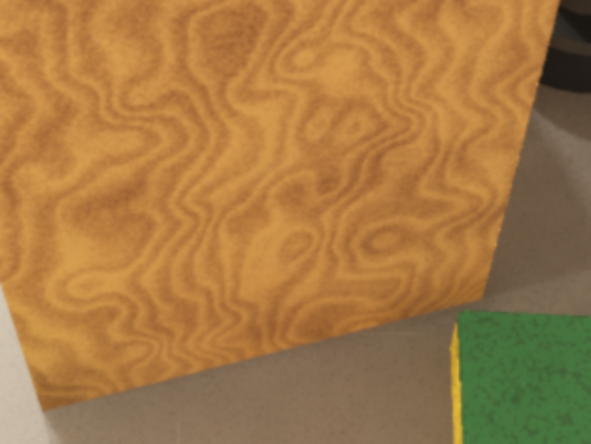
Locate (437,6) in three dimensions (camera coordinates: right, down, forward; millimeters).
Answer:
(43, -66, 391)

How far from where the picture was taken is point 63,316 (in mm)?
469

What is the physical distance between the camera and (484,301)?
0.558 metres

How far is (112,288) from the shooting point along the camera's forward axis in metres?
0.464

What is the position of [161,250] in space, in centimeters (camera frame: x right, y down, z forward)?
(-4.8, 1.0, 45.4)

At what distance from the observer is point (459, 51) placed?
0.413 meters

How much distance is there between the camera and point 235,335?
1.705 ft

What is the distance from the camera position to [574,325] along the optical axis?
1.703 ft

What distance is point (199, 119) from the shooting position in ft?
1.313

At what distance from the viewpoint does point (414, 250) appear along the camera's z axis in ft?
1.664

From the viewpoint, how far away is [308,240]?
0.478 metres
